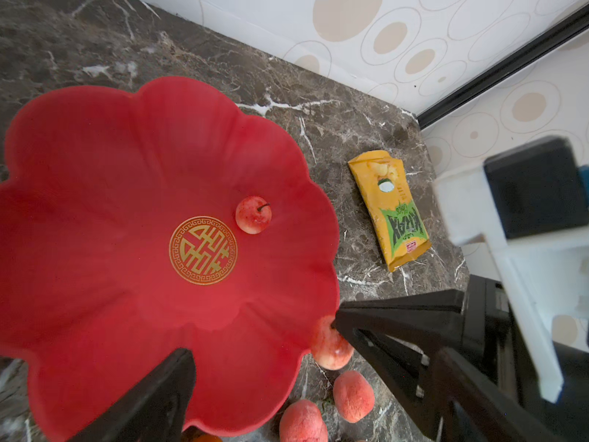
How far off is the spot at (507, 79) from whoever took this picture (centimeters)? 54 cm
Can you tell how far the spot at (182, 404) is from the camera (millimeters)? 90 mm
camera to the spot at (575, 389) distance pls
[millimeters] 93 mm
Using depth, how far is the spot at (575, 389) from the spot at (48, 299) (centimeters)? 26 cm
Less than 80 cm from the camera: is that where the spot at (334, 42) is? yes
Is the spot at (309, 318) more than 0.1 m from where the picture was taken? yes
